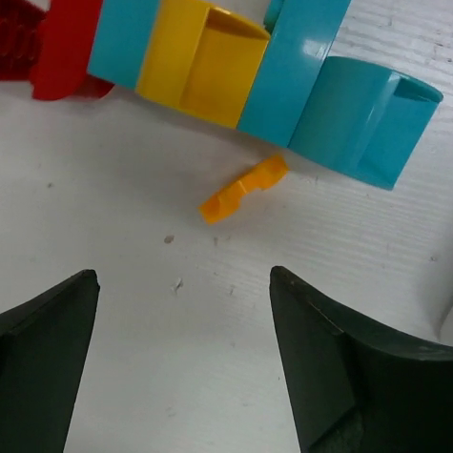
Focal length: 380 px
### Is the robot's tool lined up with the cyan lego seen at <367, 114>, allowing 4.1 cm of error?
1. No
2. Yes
1

